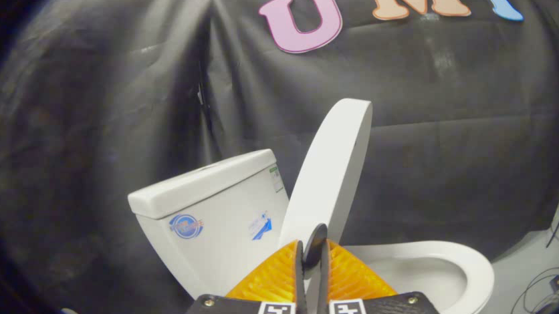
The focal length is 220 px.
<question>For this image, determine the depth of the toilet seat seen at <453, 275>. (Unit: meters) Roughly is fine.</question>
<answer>0.26</answer>
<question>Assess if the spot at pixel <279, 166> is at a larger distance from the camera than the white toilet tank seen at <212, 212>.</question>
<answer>yes</answer>
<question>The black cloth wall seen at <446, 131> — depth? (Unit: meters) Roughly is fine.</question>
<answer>0.49</answer>
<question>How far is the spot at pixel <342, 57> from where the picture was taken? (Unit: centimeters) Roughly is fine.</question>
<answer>61</answer>
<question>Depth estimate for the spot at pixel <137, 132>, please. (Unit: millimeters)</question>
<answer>534</answer>
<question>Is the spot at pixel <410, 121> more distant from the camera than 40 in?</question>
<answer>no</answer>
